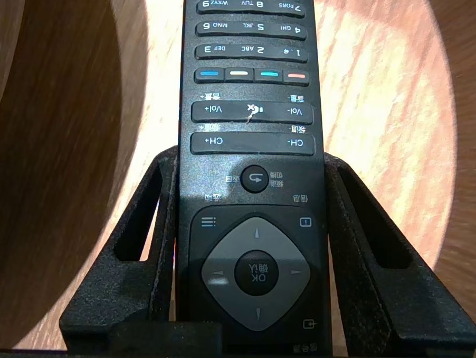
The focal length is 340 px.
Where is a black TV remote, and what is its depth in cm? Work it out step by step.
Position in the image: (251, 258)
Edges: (179, 166), (323, 166)
Size in the image = 323 − 179 = 144 px
Actual size ≈ 4.1 cm
Distance from the camera = focal length × actual size ÷ size in the image = 340 × 4.1 ÷ 144 = 9.7 cm
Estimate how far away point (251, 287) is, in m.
0.087
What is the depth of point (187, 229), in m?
0.091
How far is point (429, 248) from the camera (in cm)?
16.0
